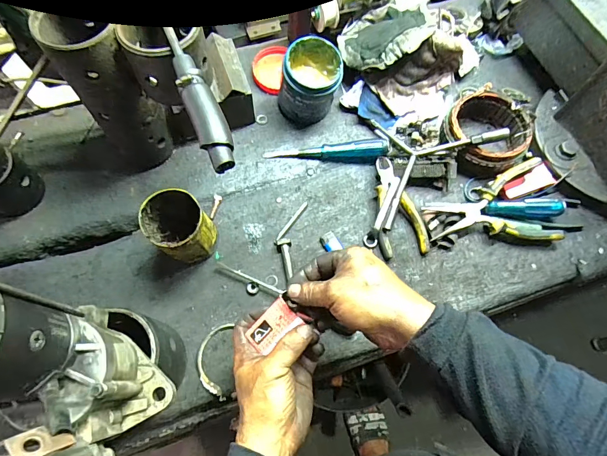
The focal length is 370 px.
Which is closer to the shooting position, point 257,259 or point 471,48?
point 257,259

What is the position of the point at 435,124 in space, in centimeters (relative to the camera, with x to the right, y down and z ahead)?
(21.8, -17.1, 60.4)

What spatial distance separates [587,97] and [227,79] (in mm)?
510

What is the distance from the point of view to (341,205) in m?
0.570

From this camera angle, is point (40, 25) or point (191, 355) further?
point (191, 355)

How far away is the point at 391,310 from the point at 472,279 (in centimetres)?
27.6

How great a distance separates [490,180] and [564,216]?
128 millimetres

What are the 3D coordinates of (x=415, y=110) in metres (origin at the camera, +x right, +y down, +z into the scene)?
(0.187, -0.195, 0.610)

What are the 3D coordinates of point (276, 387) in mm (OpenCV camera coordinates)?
(-25, 149, 343)

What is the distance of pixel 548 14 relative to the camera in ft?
1.802

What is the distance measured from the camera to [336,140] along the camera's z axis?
0.609 m

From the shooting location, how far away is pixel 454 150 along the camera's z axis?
55.0 cm

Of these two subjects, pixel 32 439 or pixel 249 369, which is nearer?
pixel 32 439

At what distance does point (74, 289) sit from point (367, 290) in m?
0.420

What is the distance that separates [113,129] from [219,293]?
26.5 centimetres

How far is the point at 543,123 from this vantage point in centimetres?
57.4

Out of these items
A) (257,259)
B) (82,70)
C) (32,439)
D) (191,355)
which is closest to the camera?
(32,439)

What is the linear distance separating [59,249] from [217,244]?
0.237 meters

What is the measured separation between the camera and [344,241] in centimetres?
55.5

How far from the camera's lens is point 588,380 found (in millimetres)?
275

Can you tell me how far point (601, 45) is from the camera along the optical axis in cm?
49.4

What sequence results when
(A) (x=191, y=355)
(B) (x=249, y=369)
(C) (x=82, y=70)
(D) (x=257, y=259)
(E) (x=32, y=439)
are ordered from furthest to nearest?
(D) (x=257, y=259) > (A) (x=191, y=355) > (C) (x=82, y=70) > (B) (x=249, y=369) > (E) (x=32, y=439)

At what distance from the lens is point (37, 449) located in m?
0.207
